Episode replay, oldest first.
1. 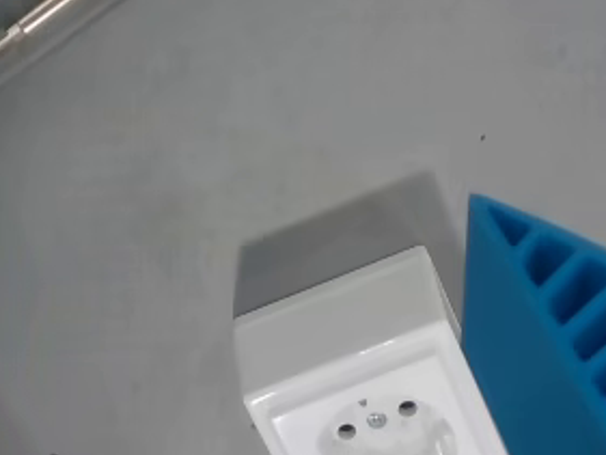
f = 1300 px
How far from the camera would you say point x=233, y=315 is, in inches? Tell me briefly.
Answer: Close to 15.9 inches.
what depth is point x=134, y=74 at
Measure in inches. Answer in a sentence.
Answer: The camera is 14.4 inches from point x=134, y=74.
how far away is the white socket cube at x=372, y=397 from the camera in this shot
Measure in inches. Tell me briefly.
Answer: 14.5 inches.
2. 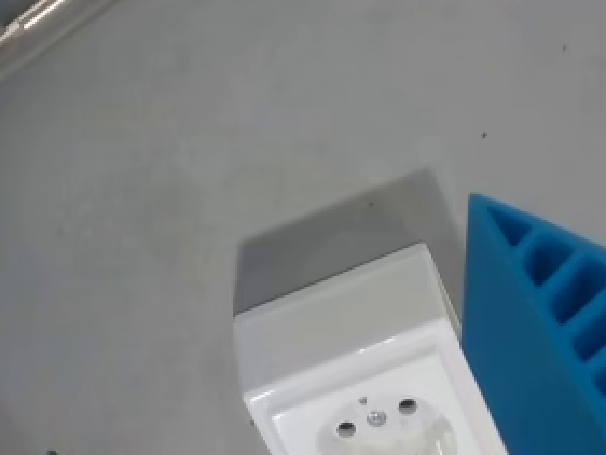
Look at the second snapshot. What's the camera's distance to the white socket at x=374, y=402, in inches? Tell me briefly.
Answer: 14.7 inches.
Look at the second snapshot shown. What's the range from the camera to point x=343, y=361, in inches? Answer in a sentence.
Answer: I'd estimate 14.1 inches.
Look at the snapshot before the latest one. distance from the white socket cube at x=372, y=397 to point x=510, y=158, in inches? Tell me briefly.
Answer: About 3.2 inches, straight-line.
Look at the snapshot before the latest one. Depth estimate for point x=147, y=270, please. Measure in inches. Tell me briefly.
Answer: Estimated at 15.5 inches.
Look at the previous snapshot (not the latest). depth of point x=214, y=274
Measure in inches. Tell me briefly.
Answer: Looks like 15.6 inches.
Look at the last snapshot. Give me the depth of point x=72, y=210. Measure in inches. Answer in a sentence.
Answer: I'd estimate 15.1 inches.
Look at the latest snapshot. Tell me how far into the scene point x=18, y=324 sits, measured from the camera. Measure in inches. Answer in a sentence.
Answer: Point x=18, y=324 sits about 15.7 inches away.
